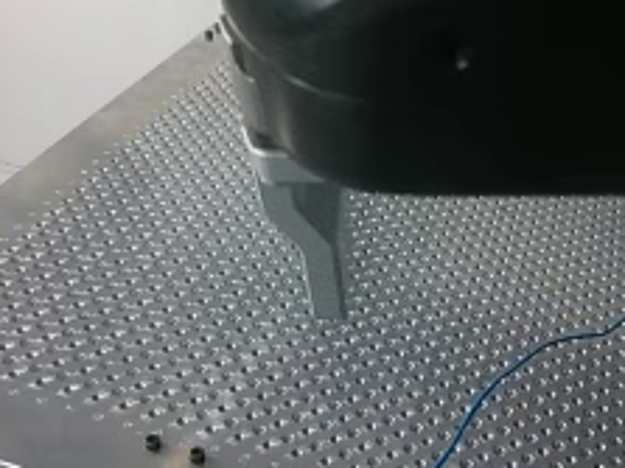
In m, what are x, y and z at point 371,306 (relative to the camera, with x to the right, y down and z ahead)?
(0.047, 0.059, 0.692)

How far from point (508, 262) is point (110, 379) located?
0.358 metres

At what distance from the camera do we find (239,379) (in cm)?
61.5

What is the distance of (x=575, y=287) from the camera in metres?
0.738

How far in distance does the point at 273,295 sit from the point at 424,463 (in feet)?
0.662

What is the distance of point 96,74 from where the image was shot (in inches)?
73.18

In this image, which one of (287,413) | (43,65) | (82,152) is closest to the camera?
(287,413)

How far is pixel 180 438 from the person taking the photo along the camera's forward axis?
56.5 cm

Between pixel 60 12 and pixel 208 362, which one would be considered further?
pixel 60 12

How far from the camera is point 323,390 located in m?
0.609

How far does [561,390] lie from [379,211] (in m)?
0.266

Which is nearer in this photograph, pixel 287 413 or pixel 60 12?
pixel 287 413

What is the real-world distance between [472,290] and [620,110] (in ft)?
2.116

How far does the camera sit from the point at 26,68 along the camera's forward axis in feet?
6.306

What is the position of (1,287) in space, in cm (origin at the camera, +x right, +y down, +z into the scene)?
(-23.1, 4.1, 68.1)

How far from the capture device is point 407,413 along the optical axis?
0.596 metres

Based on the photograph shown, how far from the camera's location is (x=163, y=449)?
557 millimetres

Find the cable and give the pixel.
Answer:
[477,407]
